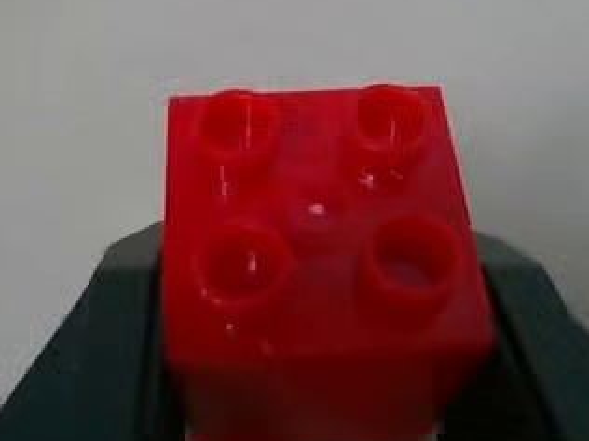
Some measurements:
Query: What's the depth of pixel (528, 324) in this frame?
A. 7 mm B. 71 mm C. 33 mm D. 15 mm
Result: B. 71 mm
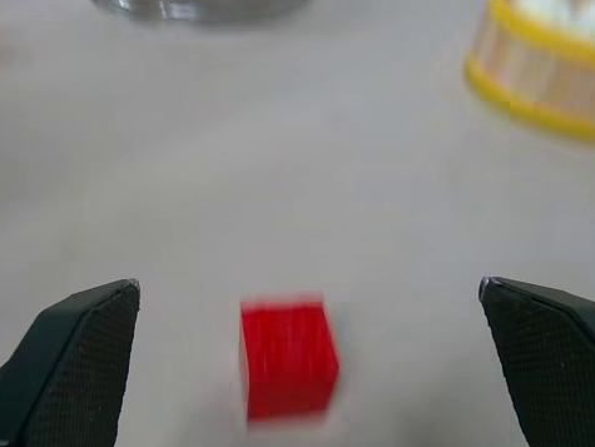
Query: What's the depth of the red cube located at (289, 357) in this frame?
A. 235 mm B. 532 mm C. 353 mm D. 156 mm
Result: D. 156 mm
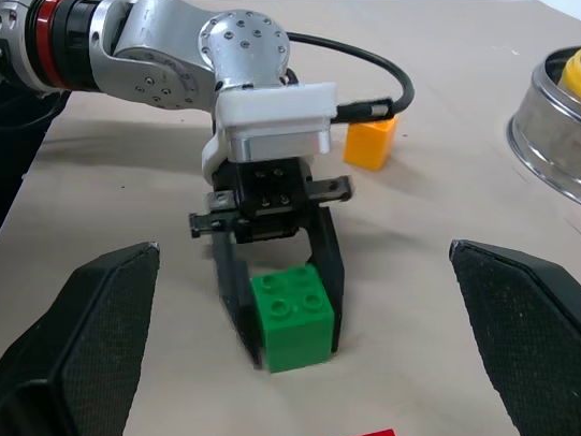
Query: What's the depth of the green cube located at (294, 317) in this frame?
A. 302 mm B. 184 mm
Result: B. 184 mm
